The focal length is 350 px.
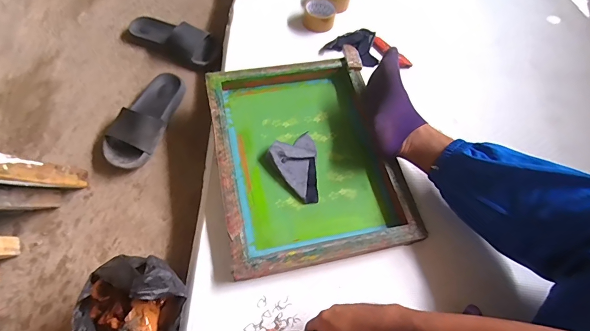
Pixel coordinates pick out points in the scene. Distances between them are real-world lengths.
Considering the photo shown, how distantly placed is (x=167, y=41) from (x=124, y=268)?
637 millimetres

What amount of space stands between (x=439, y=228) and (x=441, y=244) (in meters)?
0.030

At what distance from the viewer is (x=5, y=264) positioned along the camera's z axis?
67.2cm

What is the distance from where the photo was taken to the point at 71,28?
96.7 cm

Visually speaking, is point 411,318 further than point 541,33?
No

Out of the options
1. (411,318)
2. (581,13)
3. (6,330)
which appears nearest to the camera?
(411,318)

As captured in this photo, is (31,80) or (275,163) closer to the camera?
(275,163)

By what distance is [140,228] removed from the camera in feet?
2.394

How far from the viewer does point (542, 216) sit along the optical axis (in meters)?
0.534

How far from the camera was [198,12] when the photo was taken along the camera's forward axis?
1.037m

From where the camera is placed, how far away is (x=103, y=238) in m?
0.715

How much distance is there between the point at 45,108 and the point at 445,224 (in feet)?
3.072

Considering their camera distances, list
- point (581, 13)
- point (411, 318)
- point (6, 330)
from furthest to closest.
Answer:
1. point (581, 13)
2. point (6, 330)
3. point (411, 318)

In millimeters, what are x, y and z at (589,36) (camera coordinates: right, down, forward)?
(824, -361, 983)

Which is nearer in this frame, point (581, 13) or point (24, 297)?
point (24, 297)

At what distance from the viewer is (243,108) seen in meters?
0.794

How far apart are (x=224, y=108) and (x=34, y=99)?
19.27 inches

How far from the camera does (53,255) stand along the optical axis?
692 mm

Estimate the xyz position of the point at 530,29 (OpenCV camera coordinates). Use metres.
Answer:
(0.716, -0.413, 1.067)

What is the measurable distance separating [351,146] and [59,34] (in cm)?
84.4

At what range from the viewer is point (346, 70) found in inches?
32.28

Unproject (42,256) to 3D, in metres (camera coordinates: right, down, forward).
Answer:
(-0.495, 0.179, 0.687)

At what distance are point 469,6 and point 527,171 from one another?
882mm
